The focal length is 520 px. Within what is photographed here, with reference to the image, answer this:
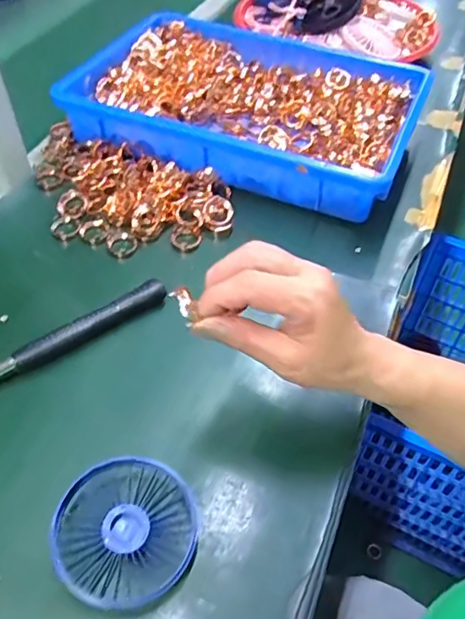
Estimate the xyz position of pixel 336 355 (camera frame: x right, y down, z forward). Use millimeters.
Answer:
(62, 27, 312)

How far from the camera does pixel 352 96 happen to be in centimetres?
61.8

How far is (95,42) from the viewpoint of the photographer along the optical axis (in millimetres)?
1582

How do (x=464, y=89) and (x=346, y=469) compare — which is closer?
(x=346, y=469)

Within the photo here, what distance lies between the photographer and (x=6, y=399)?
39.2 centimetres

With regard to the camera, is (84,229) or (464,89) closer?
(84,229)

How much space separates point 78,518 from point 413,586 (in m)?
0.893

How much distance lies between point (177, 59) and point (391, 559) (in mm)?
947

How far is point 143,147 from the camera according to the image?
0.560m

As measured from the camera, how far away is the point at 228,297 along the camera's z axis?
0.299 metres

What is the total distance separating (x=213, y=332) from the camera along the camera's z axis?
305 mm

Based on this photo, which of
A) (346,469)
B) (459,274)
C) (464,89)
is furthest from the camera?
(459,274)

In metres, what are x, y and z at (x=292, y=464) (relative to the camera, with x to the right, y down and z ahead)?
(0.045, 0.116, 0.388)

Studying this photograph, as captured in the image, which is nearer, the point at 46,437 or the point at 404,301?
the point at 46,437

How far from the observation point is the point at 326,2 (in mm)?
733

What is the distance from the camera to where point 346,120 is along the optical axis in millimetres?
612

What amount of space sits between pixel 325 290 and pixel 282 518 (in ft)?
0.533

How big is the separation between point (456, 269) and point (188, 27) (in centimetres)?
67.2

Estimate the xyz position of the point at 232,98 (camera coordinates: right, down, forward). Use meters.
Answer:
(0.001, -0.252, 0.637)

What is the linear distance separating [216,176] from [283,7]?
0.360m

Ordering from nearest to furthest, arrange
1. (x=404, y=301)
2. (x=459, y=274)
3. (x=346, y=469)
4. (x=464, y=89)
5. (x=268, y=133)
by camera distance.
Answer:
(x=346, y=469) < (x=404, y=301) < (x=268, y=133) < (x=464, y=89) < (x=459, y=274)

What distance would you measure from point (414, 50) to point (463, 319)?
1.904 ft

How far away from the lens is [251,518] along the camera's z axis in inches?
13.63
